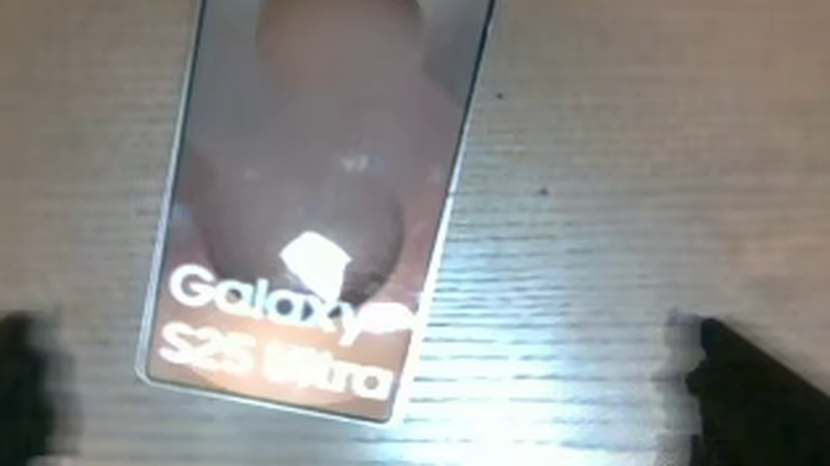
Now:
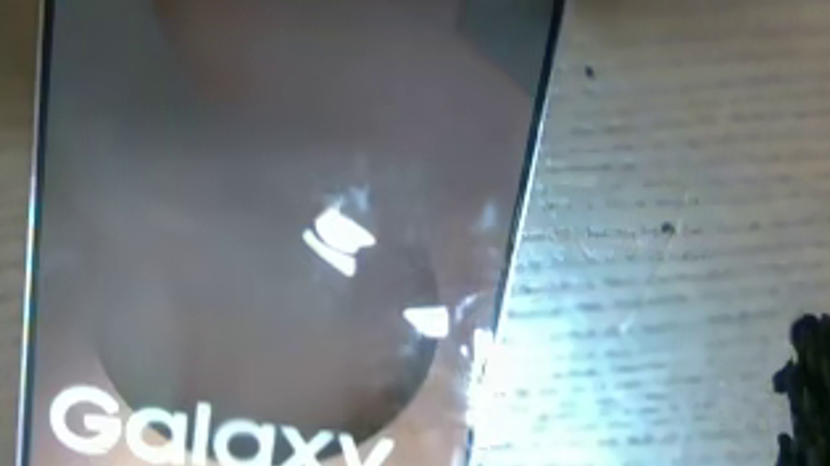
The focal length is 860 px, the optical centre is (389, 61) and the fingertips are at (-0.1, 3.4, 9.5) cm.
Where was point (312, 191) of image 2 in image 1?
[337, 157]
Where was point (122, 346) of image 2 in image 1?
[218, 242]
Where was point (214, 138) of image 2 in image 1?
[285, 123]
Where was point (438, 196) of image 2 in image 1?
[407, 165]
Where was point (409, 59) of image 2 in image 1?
[395, 83]
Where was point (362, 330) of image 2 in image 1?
[358, 240]
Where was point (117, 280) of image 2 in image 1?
[220, 202]
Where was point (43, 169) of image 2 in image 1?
[184, 135]
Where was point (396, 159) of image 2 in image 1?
[385, 142]
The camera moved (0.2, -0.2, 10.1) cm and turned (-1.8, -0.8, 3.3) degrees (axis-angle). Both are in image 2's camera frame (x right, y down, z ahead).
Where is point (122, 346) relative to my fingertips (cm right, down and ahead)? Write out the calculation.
Same point in image 1: (218, 242)
Lens distortion: small
Without the rotation = (218, 242) rotated by (1.8, 0.8, -3.3) degrees = (241, 223)
Parallax in y = 223 − 346 = -123 px
Pixels from centre = 223 − 61 = 162 px
Depth = (focal length × move down − pixels from centre × move ahead) / parallax = (860 × (-0.2) − 162 × 10.1) / (-123) = (-172 − 1636.2) / (-123) = -1808.2 / (-123) = 14.7 cm
Right of the camera = (x − centre x) × depth / focal length = (122 − 389) × 14.7 / 860 = -4.6 cm
Down from the camera = (y − centre y) × depth / focal length = (346 − 61) × 14.7 / 860 = 4.9 cm
From the fingertips = (right, down, depth) − fingertips = (-4.6, 4.9, 14.7) − (-0.1, 3.4, 9.5) = (-4.5, 1.5, 5.2) cm
If I closed now, would that point be between the fingertips? no
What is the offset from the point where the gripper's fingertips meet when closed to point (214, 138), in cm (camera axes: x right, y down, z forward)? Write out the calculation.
Same point in image 1: (285, 123)
Lens distortion: small
Without the rotation = (285, 123) rotated by (1.8, 0.8, -3.3) degrees = (300, 101)
Parallax in x = 300 − 214 = 86 px
Pixels from centre = 300 − 389 = -89 px
Depth = (focal length × move right − pixels from centre × move ahead) / parallax = (860 × 0.2 − (-89) × 10.1) / 86 = (172 − (-898.9)) / 86 = 1070.9 / 86 = 12.5 cm
Right of the camera = (x − centre x) × depth / focal length = (214 − 389) × 12.5 / 860 = -2.5 cm
Down from the camera = (y − centre y) × depth / focal length = (138 − 61) × 12.5 / 860 = 1.1 cm
From the fingertips = (right, down, depth) − fingertips = (-2.5, 1.1, 12.5) − (-0.1, 3.4, 9.5) = (-2.4, -2.3, 3.0) cm
If I closed now, would that point be between the fingertips? no
